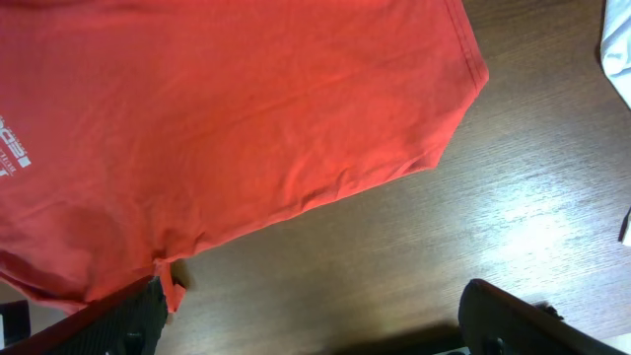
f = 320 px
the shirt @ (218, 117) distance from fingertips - 297 mm.
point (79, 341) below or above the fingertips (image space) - Below.
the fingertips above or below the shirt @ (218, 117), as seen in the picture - Below.
